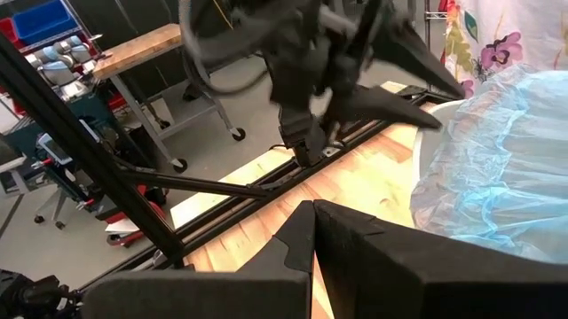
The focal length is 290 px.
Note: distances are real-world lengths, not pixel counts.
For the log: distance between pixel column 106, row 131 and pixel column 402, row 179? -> My estimate is 230.5 cm.
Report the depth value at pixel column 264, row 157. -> Looks like 80.8 cm.
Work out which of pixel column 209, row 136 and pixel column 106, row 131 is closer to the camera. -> Pixel column 106, row 131, by the look of it.
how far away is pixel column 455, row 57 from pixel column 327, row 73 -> ~163.0 cm
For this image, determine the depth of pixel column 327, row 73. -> I'd say 22.9 cm.
